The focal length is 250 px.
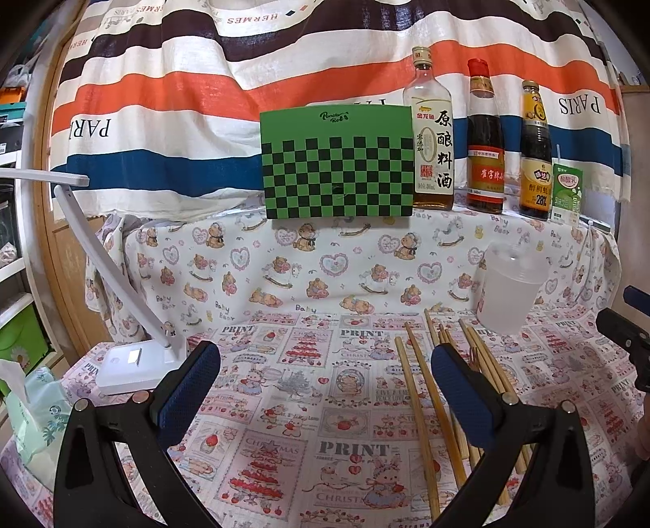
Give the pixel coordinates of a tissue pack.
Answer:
(36,410)

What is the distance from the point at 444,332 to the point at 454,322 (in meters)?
0.038

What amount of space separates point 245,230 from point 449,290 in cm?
29.9

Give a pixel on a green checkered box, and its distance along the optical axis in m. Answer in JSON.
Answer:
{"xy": [337, 162], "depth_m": 0.256}

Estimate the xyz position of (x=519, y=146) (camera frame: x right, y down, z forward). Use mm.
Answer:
(323, -207, 278)

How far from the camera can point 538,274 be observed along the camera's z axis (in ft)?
0.700

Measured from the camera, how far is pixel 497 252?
0.296 m

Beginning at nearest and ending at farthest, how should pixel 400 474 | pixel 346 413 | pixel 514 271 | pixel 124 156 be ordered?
pixel 400 474 → pixel 346 413 → pixel 514 271 → pixel 124 156

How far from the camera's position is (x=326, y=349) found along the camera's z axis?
27.9cm

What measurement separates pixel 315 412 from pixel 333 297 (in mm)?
174

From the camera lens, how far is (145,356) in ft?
0.756

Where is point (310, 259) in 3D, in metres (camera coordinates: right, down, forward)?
(-0.017, -0.016, 0.324)

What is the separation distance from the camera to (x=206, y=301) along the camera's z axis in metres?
0.367

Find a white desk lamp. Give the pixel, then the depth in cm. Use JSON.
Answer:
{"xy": [138, 361], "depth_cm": 22.0}

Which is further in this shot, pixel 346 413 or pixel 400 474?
pixel 346 413

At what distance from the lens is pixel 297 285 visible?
1.117ft

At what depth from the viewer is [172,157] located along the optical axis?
29.5 cm

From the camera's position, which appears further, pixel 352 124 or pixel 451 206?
pixel 451 206

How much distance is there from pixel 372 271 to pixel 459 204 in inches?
7.24

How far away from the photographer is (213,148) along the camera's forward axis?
0.298 m

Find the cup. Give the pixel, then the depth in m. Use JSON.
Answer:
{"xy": [510, 290], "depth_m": 0.238}
